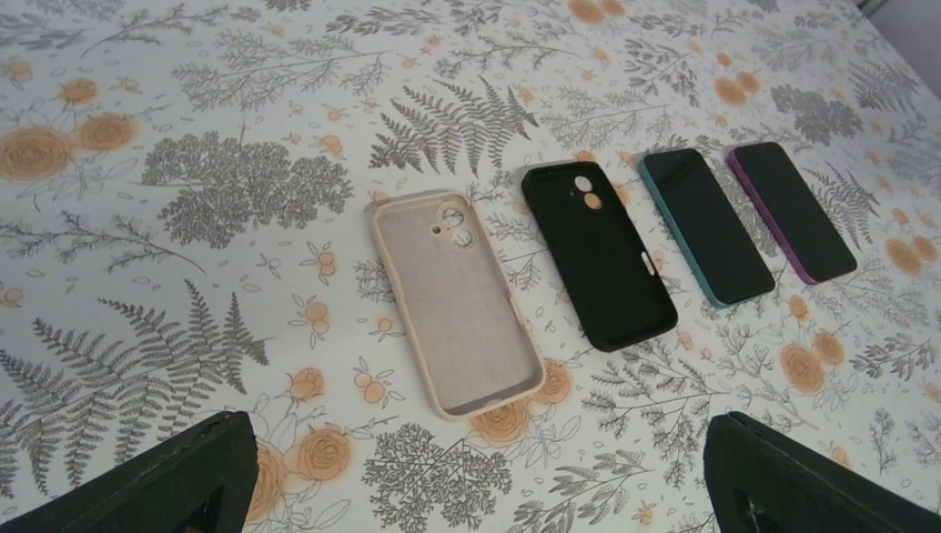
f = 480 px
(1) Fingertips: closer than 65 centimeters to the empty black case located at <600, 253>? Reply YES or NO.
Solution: YES
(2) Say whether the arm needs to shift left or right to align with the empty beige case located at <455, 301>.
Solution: Should be left.
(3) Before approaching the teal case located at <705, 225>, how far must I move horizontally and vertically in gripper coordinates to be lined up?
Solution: Move 19.2 centimeters to the right and 7.0 centimeters down.
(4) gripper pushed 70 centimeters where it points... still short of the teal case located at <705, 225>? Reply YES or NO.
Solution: NO
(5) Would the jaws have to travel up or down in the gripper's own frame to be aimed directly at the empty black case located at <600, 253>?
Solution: Go down.
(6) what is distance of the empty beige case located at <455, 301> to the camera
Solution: About 32.4 centimeters from the camera.
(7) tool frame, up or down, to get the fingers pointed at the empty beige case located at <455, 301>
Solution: You'd move down.
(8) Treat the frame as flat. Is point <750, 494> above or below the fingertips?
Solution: In the frame, point <750, 494> is below the fingertips.
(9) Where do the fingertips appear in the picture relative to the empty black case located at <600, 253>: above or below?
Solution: The fingertips appear below the empty black case located at <600, 253> in the picture.
